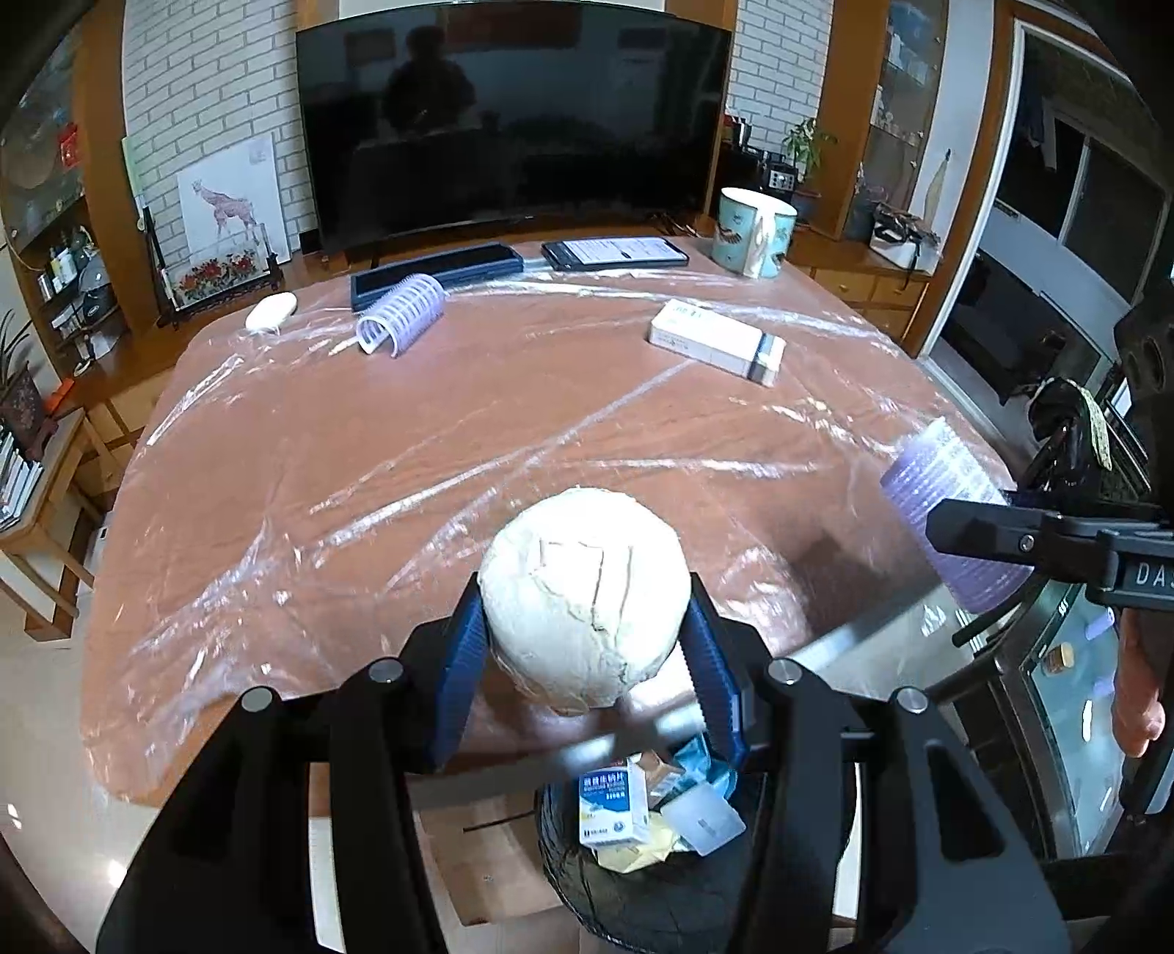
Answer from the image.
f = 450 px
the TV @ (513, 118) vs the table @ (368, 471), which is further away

I think the TV.

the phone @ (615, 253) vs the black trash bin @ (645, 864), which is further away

I think the phone.

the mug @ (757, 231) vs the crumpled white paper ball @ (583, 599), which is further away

I think the mug.

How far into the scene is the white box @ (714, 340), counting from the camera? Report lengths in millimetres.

299 mm, roughly.

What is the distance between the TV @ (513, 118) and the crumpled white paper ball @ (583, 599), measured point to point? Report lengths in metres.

The distance is about 1.326 m.

